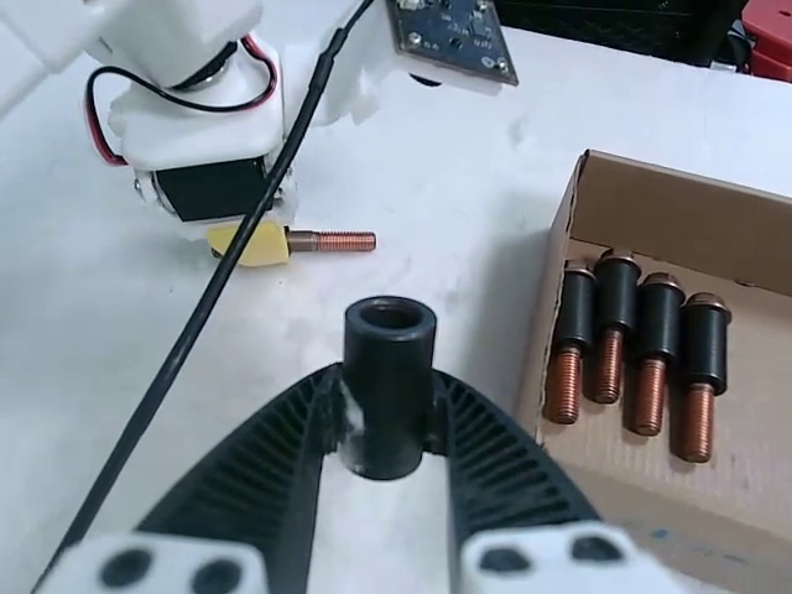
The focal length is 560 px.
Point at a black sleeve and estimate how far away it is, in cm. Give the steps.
Location: (389, 378)
Edges: (343, 386), (432, 389)
Span in pixels = sqrt((432 - 343)**2 + (389 - 386)**2) = 89 px
True span ~ 2.0 cm
Distance = focal length * true span / span in pixels = 560 * 2.0 / 89 = 12.6 cm
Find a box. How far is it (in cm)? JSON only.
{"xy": [743, 285], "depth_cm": 26.6}
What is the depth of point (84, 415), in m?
0.21
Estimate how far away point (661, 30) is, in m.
0.60
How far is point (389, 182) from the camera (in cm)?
29.6
